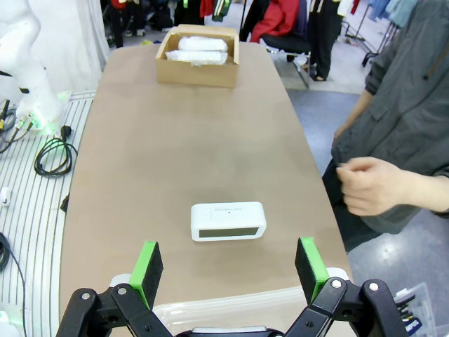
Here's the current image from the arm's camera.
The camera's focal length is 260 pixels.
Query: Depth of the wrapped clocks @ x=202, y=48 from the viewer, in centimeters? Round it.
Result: That's 74 centimeters.
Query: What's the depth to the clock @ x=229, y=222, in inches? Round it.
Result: 17 inches, roughly.
